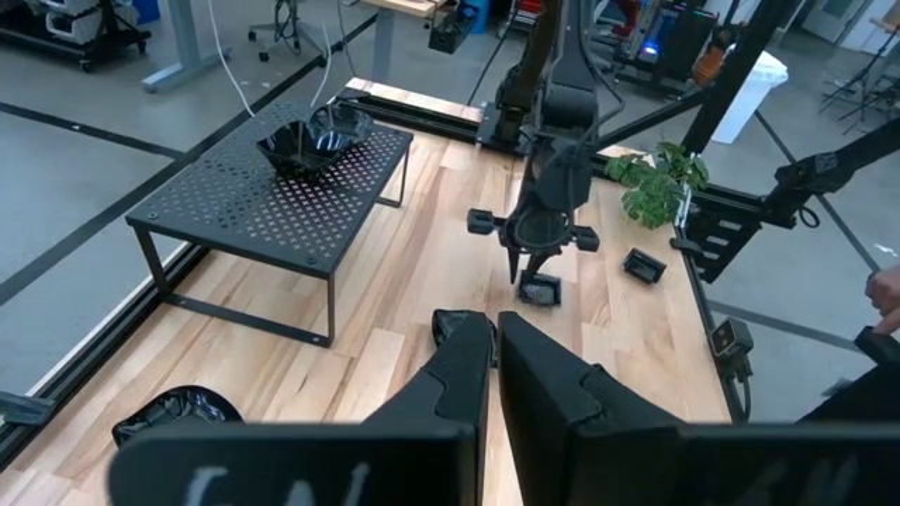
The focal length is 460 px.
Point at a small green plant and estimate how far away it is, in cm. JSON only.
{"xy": [654, 197], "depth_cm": 79.9}
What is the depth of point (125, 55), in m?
2.686
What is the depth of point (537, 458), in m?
0.075
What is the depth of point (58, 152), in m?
1.969
